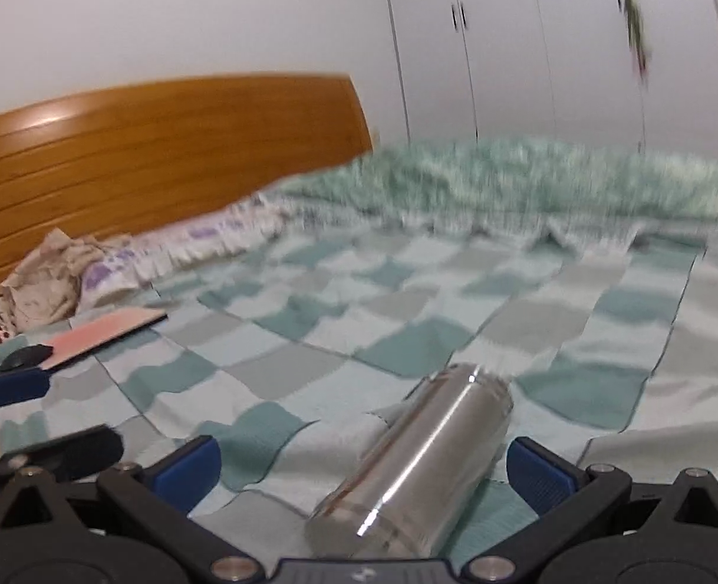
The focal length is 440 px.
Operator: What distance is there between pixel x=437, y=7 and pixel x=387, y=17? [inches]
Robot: Close to 12.6 inches.
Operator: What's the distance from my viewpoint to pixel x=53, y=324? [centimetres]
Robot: Estimated at 75.1 centimetres.
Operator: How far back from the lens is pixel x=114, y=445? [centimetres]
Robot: 15.0 centimetres.
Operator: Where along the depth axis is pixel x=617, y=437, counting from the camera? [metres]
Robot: Estimated at 0.246 metres.
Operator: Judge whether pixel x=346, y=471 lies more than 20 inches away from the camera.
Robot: No.
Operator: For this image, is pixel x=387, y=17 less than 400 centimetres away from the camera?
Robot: Yes.
